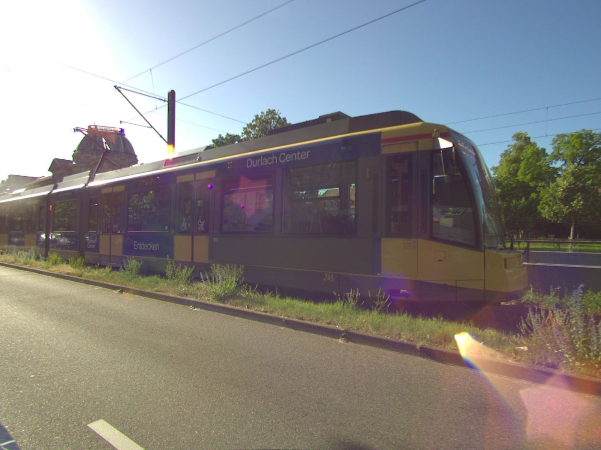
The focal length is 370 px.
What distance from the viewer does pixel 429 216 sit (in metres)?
7.88

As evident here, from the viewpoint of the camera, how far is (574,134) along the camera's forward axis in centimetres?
5530

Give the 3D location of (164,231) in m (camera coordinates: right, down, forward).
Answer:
(-3.57, 0.16, 9.60)

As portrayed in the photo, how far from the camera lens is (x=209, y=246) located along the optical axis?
838 cm

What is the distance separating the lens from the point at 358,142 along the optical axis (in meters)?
6.36

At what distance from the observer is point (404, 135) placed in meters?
6.05

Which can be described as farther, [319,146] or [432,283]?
[319,146]

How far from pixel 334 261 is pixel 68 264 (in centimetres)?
997

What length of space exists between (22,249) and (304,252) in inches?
635

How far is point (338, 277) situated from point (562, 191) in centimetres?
2836

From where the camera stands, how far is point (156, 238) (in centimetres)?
970

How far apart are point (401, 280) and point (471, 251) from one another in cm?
113

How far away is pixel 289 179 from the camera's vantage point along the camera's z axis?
32.7ft

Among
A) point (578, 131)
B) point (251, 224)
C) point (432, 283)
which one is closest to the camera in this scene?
point (432, 283)

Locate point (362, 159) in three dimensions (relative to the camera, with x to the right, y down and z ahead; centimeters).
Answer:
(102, -105, 629)

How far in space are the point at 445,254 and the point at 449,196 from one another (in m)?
2.16

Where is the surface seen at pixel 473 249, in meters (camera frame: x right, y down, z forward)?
(2.70, 0.37, 6.08)

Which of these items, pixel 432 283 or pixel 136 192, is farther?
pixel 136 192

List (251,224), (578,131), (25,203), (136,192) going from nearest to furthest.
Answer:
(251,224)
(136,192)
(25,203)
(578,131)

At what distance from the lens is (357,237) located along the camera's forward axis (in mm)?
6260

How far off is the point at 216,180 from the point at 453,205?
4.94 metres

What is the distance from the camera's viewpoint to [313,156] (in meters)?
6.77

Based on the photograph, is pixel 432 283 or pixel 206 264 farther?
pixel 206 264
